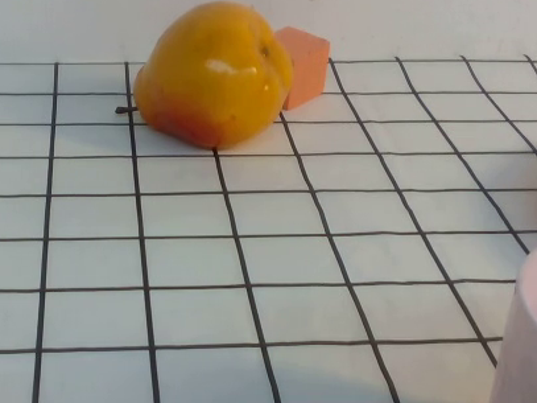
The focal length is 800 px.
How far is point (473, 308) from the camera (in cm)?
38.2
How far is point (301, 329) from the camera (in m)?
0.365
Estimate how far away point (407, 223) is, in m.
0.434
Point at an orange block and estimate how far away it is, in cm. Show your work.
Position in the image: (308, 48)
Endpoints: (301, 30), (309, 100)
Apparent size = √((309 - 301)² + (100 - 30)²) = 70 px
Actual size ≈ 4.5 cm
Depth = focal length · actual size / apparent size = 800 · 4.5 / 70 = 51.4 cm
